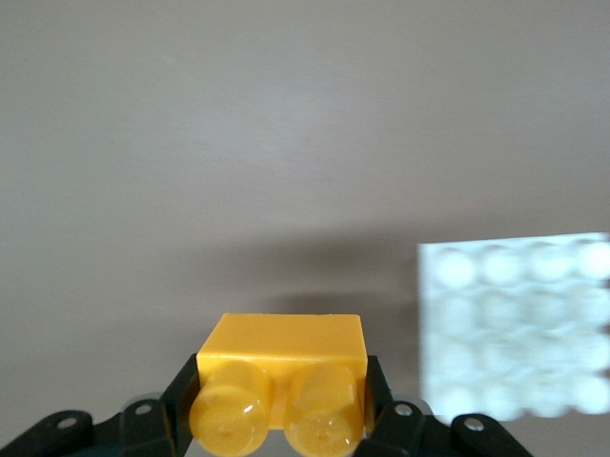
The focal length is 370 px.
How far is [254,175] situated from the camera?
0.815ft

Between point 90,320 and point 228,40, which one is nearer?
point 228,40

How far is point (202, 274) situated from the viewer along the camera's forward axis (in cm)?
25.6

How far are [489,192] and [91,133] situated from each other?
0.892ft

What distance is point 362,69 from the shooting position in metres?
0.24

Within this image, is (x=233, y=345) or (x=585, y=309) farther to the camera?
(x=585, y=309)

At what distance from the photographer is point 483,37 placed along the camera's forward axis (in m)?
0.24

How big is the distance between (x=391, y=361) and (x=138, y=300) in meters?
0.18

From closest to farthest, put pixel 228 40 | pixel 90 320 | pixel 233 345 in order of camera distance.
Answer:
1. pixel 233 345
2. pixel 228 40
3. pixel 90 320

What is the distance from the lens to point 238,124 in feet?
0.80

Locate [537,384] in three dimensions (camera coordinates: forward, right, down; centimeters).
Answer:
(26.2, 16.4, 10.9)

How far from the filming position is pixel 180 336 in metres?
0.26

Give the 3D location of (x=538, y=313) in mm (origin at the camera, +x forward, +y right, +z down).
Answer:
(249, 157, 55)

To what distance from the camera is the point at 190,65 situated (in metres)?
0.24

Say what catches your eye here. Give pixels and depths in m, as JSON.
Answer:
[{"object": "yellow block", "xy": [282, 381], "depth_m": 0.129}]

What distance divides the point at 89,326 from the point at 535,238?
31.9cm

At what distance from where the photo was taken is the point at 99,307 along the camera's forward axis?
25.8cm

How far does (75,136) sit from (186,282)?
0.397ft
